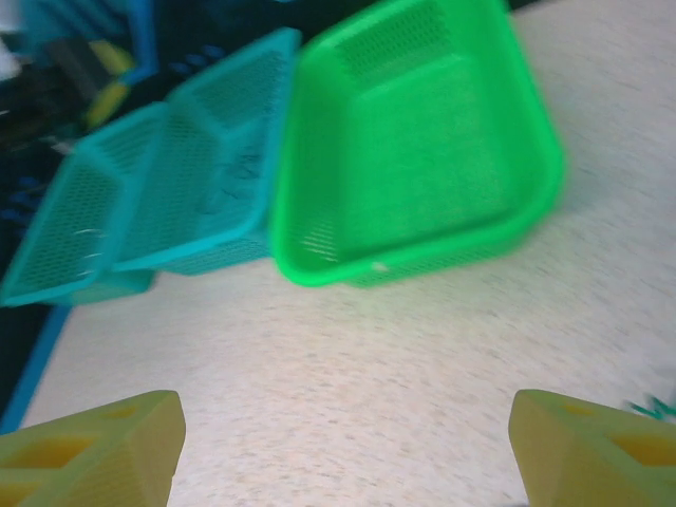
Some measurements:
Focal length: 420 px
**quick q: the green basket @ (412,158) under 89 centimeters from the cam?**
Yes

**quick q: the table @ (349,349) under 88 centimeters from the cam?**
Yes

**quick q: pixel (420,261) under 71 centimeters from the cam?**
Yes

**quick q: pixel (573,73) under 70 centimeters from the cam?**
Yes

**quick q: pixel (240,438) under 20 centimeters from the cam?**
No

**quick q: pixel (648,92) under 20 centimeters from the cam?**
No

